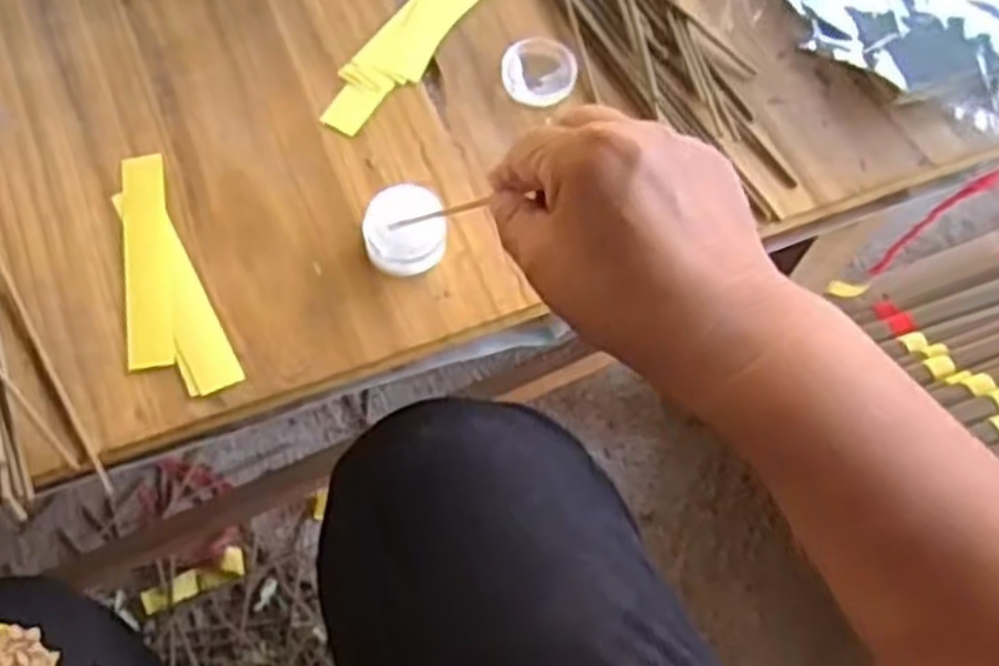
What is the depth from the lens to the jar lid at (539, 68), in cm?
48.8
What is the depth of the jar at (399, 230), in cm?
44.1
